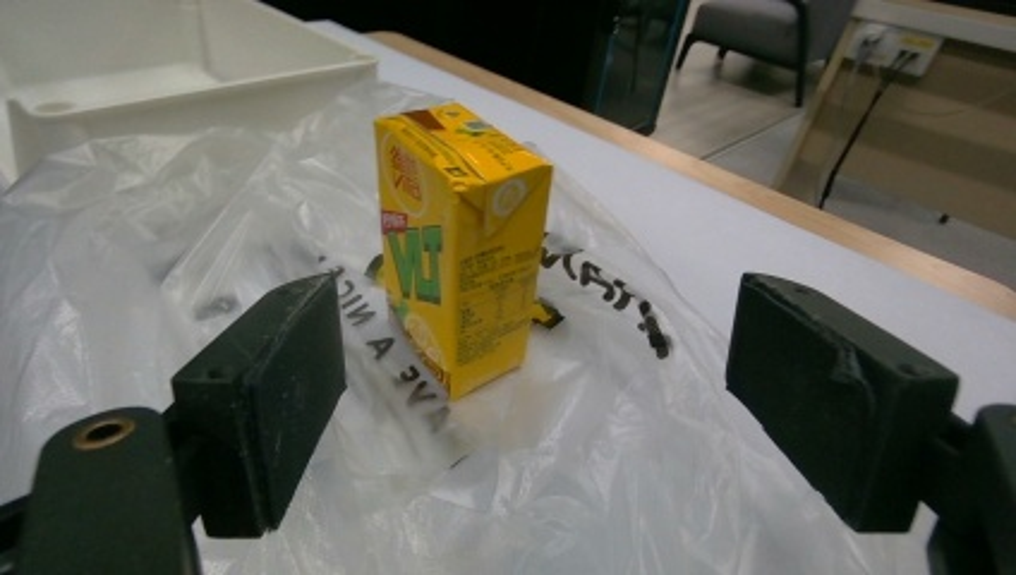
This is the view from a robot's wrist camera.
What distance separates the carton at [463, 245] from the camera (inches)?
7.1 inches
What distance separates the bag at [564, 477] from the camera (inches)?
7.9 inches
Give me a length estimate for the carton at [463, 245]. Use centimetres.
12.1 centimetres
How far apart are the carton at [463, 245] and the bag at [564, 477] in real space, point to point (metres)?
0.098 metres
